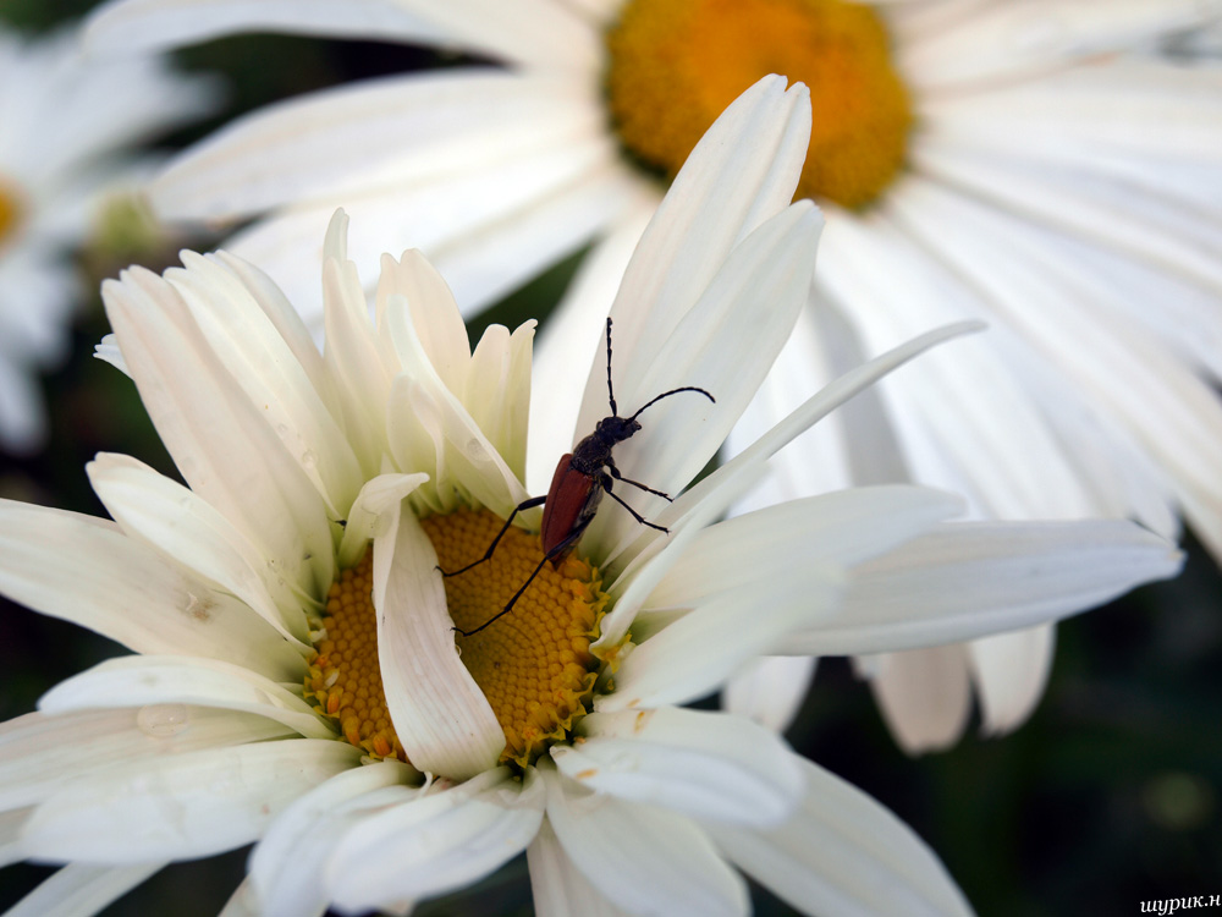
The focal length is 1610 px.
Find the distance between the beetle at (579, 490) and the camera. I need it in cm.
Estimated at 10.6 cm.

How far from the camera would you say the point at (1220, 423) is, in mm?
I'd say 136 mm.

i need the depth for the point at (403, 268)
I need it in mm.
It's 102 mm away.

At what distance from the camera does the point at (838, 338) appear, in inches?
5.7 in, roughly.

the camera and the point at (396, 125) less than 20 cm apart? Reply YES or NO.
YES

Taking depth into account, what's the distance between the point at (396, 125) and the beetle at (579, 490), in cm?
~4.9 cm

